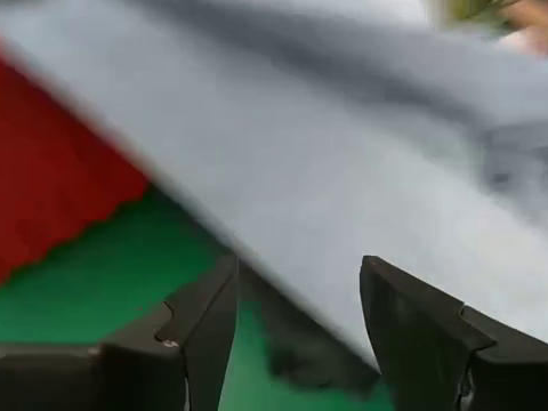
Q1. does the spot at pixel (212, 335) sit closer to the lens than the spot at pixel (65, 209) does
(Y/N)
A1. Y

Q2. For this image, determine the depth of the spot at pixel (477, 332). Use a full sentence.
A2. In camera coordinates, the spot at pixel (477, 332) has a depth of 6.3 centimeters.

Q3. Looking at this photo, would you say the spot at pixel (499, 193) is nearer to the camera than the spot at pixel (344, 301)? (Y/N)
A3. N

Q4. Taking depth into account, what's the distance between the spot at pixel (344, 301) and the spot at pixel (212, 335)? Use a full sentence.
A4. From the spot at pixel (344, 301) to the spot at pixel (212, 335) it is 18.3 centimeters.

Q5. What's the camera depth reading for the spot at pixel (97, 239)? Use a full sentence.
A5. The estimated depth of the spot at pixel (97, 239) from the camera is 31.9 centimeters.

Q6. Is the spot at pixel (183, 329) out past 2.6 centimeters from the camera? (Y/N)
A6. Y

